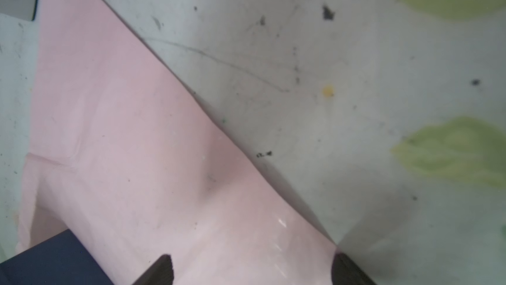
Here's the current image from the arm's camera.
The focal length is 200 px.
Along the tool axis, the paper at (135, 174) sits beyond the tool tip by 0.058 metres.
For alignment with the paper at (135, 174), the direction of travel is left.
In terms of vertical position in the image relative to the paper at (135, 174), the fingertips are further down.
